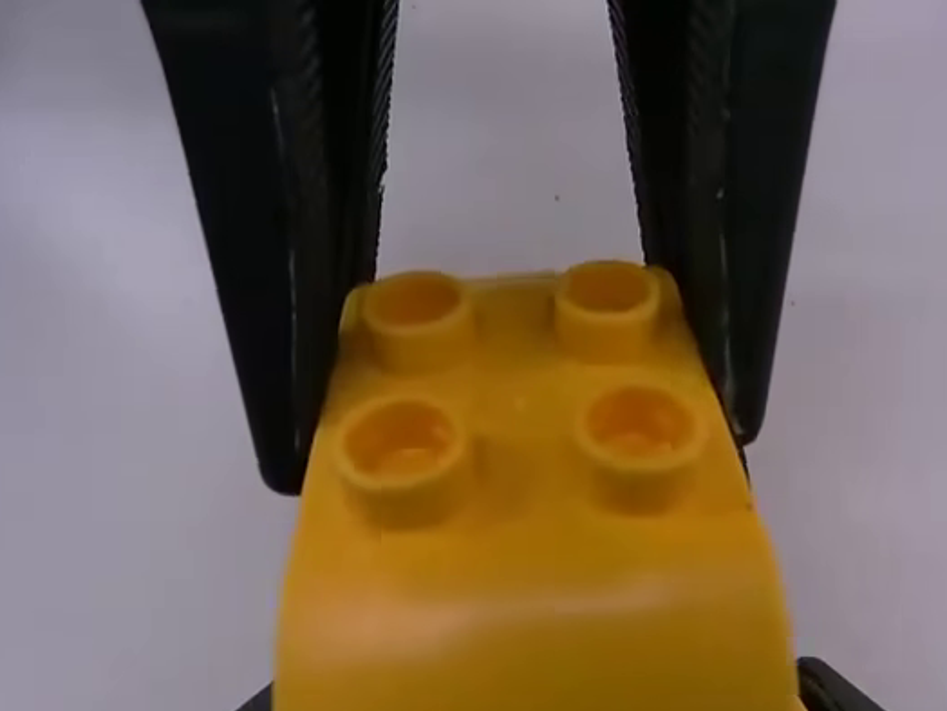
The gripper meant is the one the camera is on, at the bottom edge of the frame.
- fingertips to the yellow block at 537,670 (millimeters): 46
